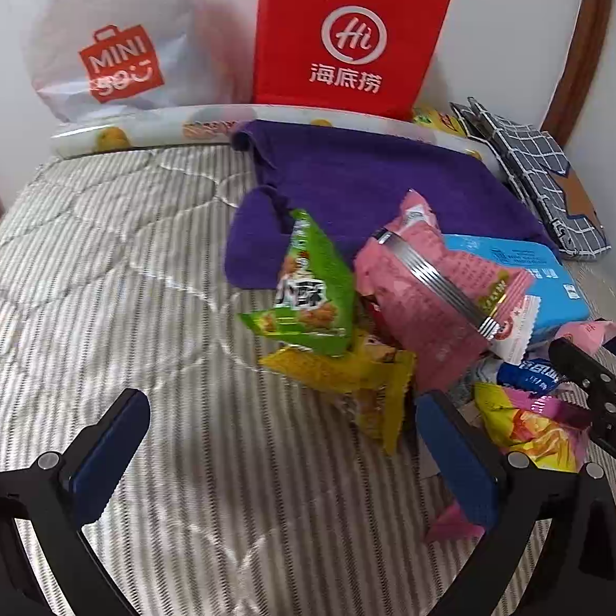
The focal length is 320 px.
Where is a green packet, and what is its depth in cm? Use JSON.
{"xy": [311, 315], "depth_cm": 15.1}
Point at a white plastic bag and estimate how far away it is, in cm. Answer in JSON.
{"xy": [99, 54], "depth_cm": 23.5}
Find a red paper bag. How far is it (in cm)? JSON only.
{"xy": [348, 28], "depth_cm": 28.2}
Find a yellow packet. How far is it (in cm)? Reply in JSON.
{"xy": [366, 384], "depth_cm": 13.5}
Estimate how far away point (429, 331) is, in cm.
14.0
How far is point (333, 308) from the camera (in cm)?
14.8
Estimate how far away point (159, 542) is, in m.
0.116
